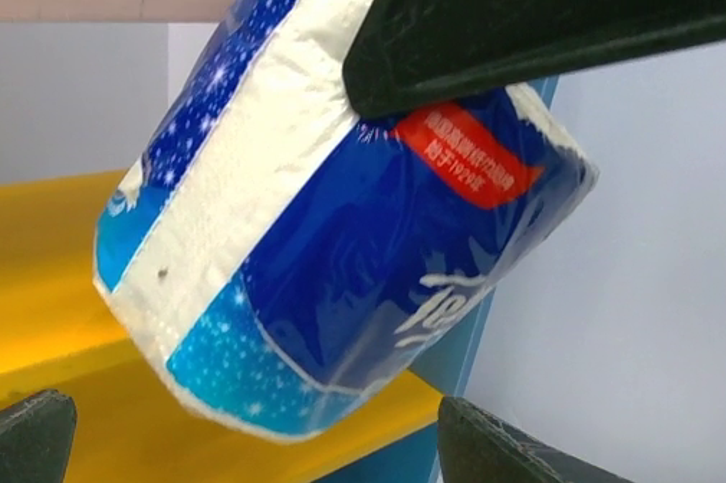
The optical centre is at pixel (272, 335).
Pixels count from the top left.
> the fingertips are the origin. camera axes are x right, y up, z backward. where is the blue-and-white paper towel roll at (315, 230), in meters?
(0.015, 0.041, 0.007)
